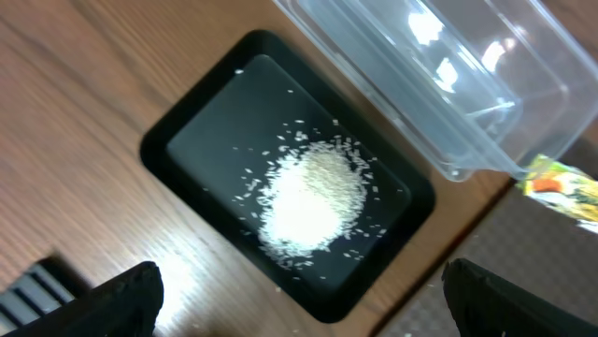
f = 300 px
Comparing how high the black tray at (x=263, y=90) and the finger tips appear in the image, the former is higher.
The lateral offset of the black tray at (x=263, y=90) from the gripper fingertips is 4 cm left.
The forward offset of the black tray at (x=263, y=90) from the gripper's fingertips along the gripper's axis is 28 cm.
